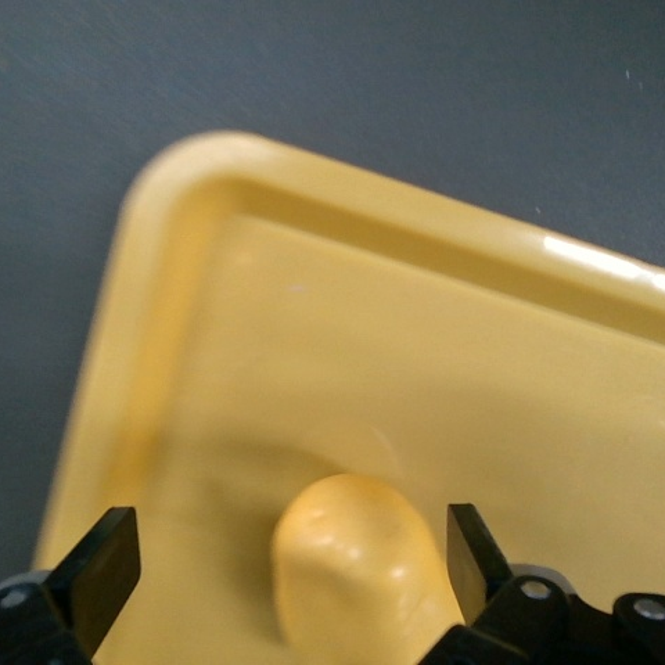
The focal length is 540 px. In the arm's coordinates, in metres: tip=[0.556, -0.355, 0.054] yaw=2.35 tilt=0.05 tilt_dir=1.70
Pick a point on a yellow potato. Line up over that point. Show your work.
Yellow potato: pixel (358, 560)
Where the gripper would land: (296, 503)
Offset right in the image ≈ 0.020 m
Offset up in the image ≈ -0.011 m
Image right, in the arm's axes = (cos(yaw), sin(yaw)) = (cos(2.35), sin(2.35)) = (-0.703, 0.711)
Image up, in the arm's axes = (-sin(yaw), cos(yaw)) = (-0.711, -0.703)
Move = offset right × image right + offset up × image up = 0.020 × (-0.703, 0.711) + (-0.011) × (-0.711, -0.703) = (-0.006, 0.022) m
Target = tip + move = (0.556, -0.355) + (-0.006, 0.022) = (0.550, -0.333) m
Distance to move = √((-0.006)² + 0.022²) = 0.023 m
Lined up already (within 0.02 m)? 0.023 ≥ 0.02, so no
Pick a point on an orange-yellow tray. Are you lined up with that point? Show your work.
Orange-yellow tray: pixel (298, 347)
Where the gripper would land: (296, 503)
Offset right in the image ≈ 0.001 m
Offset up in the image ≈ 0.054 m
Image right, in the arm's axes = (cos(yaw), sin(yaw)) = (cos(2.35), sin(2.35)) = (-0.703, 0.711)
Image up, in the arm's axes = (-sin(yaw), cos(yaw)) = (-0.711, -0.703)
Move = offset right × image right + offset up × image up = 0.001 × (-0.703, 0.711) + 0.054 × (-0.711, -0.703) = (-0.039, -0.037) m
Target = tip + move = (0.556, -0.355) + (-0.039, -0.037) = (0.517, -0.392) m
Distance to move = √((-0.039)² + (-0.037)²) = 0.054 m
Lined up (within 0.02 m)? 0.054 ≥ 0.02, so no
